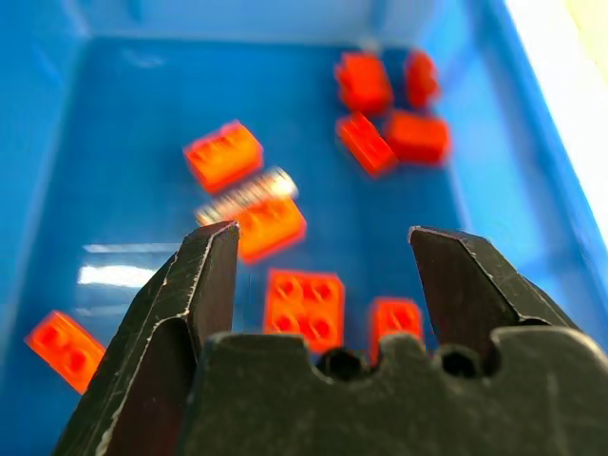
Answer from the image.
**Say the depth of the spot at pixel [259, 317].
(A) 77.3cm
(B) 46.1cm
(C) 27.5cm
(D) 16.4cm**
D

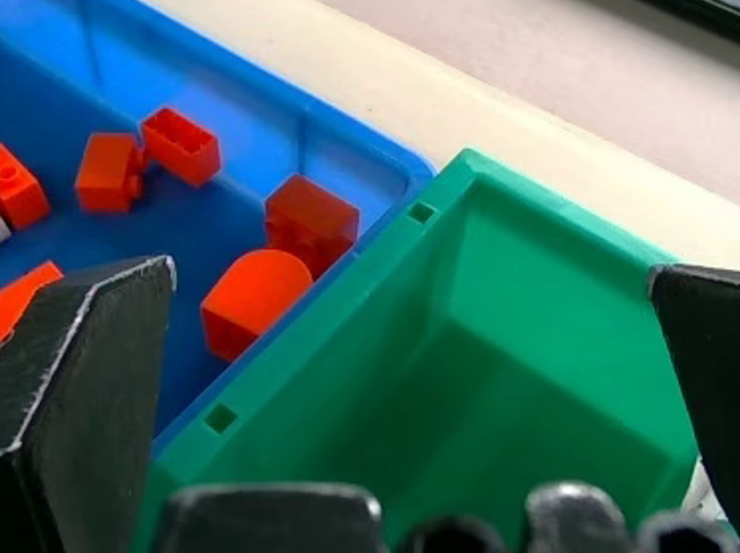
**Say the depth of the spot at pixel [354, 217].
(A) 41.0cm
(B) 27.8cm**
B

